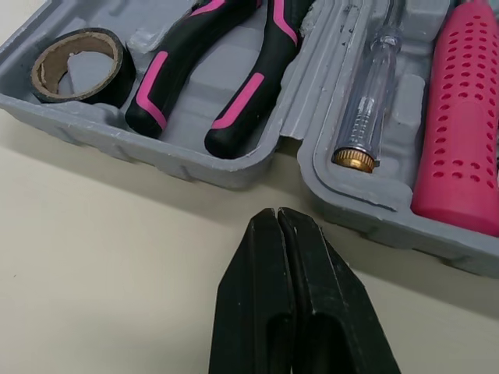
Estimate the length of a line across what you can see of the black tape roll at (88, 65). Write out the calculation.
True size ~ 4.1 cm
Edges: (34, 63), (134, 68)
Size in the image = sqrt((134 - 34)**2 + (68 - 63)**2) = 100 px
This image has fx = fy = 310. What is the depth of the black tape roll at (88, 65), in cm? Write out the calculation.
Distance = focal length * true size / size in the image = 310 * 4.1 / 100 = 12.7 cm
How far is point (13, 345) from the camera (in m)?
0.09
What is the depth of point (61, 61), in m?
0.13
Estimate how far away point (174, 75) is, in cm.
11.7
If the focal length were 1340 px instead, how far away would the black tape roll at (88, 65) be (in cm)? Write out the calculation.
Distance = focal length * true size / size in the image = 1340 * 4.1 / 100 = 54.9 cm
